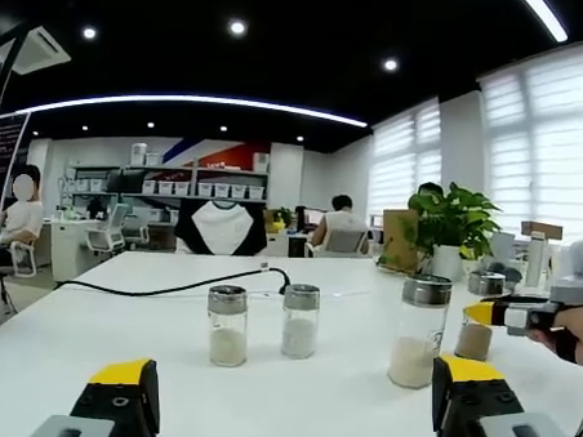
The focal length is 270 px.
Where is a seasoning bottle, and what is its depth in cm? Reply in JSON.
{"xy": [227, 298], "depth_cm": 27.9}
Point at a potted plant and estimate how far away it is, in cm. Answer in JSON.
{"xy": [457, 226], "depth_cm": 81.9}
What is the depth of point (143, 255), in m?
0.963
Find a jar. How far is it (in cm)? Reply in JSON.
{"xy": [424, 297], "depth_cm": 24.4}
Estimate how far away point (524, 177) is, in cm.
175.5
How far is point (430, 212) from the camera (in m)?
0.880
